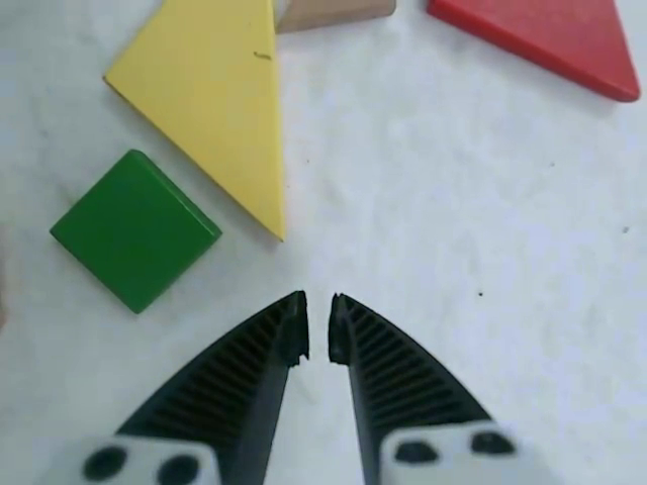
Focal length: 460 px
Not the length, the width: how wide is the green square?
About 1.4 inches.

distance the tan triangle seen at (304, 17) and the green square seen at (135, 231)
About 3.0 inches.

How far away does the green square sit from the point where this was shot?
About 5.2 inches.

